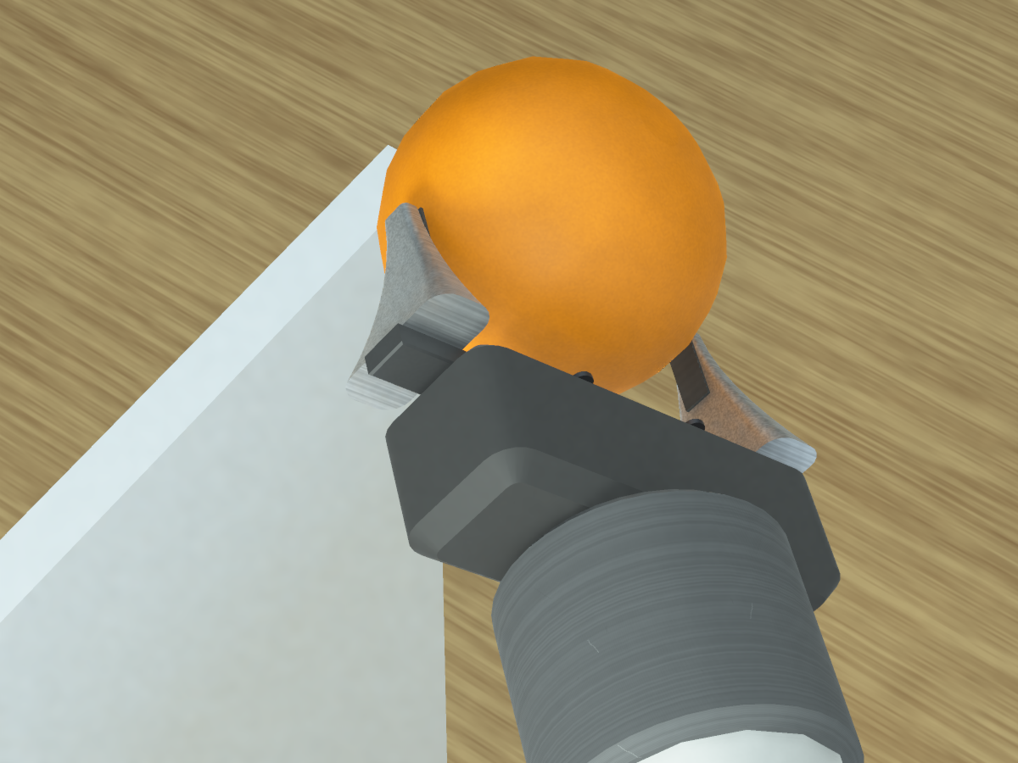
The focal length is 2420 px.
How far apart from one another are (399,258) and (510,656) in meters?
0.095

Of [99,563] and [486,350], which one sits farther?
[99,563]

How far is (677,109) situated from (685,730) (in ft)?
4.917

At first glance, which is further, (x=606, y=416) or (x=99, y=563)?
(x=99, y=563)

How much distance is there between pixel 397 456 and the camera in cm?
50.4

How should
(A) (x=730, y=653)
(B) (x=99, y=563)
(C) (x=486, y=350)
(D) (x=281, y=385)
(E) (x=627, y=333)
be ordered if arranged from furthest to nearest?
(D) (x=281, y=385) → (B) (x=99, y=563) → (E) (x=627, y=333) → (C) (x=486, y=350) → (A) (x=730, y=653)

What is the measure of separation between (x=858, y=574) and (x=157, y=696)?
2.907ft

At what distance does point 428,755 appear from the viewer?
1.173 metres

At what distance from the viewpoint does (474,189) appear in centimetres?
53.8

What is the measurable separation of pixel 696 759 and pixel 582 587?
0.045 meters

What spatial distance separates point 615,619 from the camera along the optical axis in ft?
1.540

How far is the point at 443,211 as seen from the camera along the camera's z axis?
1.778ft

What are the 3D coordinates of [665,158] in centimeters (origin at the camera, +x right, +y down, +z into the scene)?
(3.6, -5.1, 55.0)

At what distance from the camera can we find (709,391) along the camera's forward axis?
22.80 inches

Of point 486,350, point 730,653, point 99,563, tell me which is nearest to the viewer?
point 730,653

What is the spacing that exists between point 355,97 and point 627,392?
35.4 cm

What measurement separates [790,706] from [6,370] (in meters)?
1.374

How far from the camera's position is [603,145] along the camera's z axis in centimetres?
54.0

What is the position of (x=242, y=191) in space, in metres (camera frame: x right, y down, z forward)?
(-0.206, -0.147, 1.867)

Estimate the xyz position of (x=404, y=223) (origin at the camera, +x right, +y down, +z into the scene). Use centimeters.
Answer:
(-2.3, -3.5, 53.6)

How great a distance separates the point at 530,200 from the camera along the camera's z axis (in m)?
0.534

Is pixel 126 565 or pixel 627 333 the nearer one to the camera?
pixel 627 333

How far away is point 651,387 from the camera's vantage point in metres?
1.760
